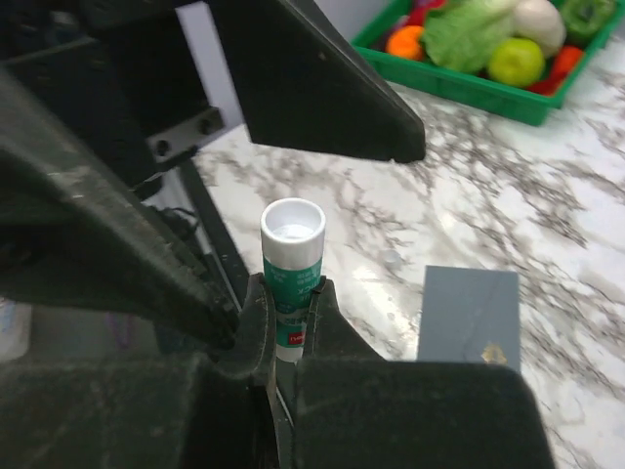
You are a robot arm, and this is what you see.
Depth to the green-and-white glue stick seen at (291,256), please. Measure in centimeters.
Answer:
11.0
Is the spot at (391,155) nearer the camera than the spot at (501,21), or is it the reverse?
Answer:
spot at (391,155)
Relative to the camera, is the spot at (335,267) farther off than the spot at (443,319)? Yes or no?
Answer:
yes
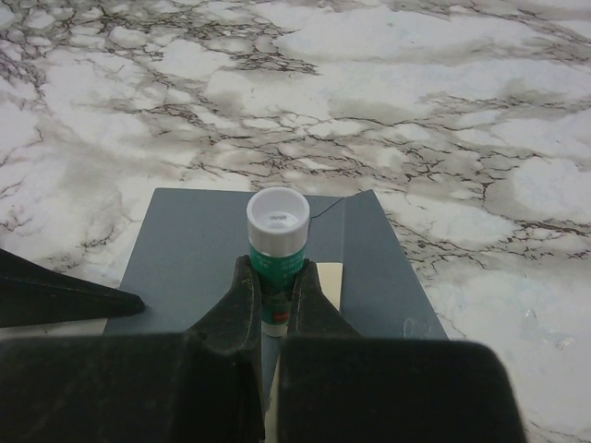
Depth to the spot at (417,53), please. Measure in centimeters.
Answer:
26.4
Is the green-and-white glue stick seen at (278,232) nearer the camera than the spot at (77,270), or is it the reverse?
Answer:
green-and-white glue stick seen at (278,232)
